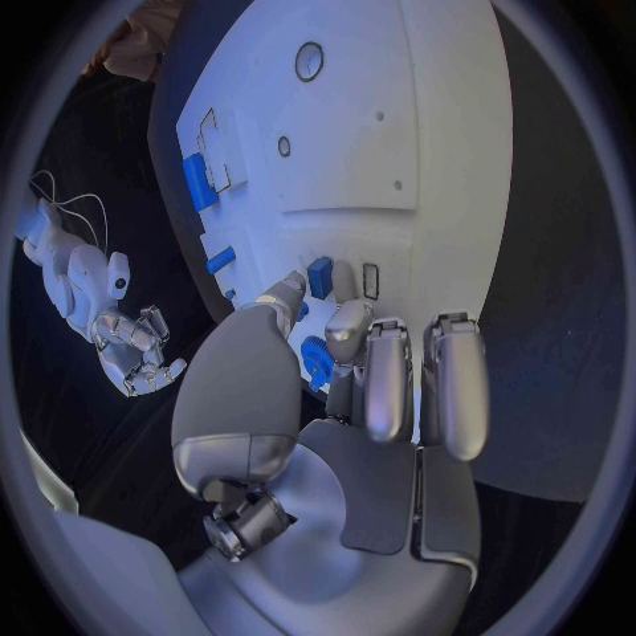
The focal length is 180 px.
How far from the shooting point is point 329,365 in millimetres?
207

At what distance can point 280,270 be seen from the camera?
18.6cm

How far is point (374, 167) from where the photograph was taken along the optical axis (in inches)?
3.31

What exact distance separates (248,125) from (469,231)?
0.179 m

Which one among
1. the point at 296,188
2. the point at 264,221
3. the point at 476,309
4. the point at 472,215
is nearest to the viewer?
the point at 472,215

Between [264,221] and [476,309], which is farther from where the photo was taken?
[264,221]

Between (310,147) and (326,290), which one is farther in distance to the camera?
(326,290)

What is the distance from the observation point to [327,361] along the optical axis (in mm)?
206

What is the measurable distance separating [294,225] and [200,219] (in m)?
0.227

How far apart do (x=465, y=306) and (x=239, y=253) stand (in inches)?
8.92

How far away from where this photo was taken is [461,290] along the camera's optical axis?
9.2cm

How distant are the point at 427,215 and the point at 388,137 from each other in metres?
0.040

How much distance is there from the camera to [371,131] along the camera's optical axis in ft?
0.244

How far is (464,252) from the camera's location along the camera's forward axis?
0.267ft

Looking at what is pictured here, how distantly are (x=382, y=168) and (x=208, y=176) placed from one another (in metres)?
0.191

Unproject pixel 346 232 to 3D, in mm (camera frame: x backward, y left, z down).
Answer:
(-119, -18, -47)

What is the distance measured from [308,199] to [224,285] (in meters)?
0.220

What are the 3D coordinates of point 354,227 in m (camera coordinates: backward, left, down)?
(-0.115, -0.023, -0.049)

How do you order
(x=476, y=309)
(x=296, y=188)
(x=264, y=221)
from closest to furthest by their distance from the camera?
(x=476, y=309) < (x=296, y=188) < (x=264, y=221)

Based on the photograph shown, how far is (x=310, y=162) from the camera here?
0.335 feet

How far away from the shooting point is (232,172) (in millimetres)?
135

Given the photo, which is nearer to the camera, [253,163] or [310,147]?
[310,147]

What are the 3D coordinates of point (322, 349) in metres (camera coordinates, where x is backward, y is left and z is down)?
(-0.205, -0.002, 0.028)
